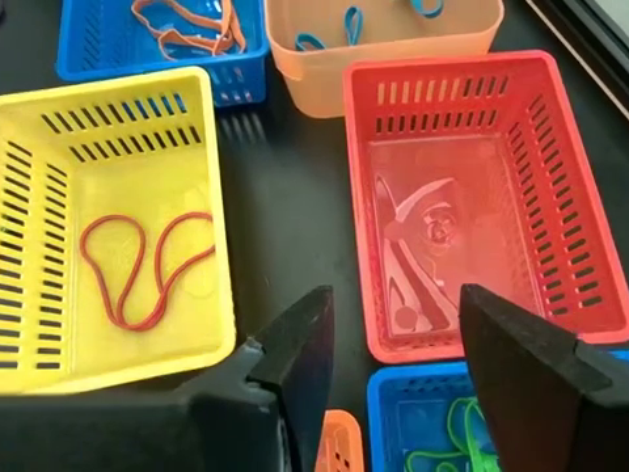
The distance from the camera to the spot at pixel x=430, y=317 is 22.7 centimeters.
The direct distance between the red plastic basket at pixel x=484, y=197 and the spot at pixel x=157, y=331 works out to 20.0 centimeters.
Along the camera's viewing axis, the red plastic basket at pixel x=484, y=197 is 24.8 centimeters out.
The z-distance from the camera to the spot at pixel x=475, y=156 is 25.8 centimeters.
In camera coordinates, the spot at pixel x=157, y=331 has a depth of 23.6 centimeters.
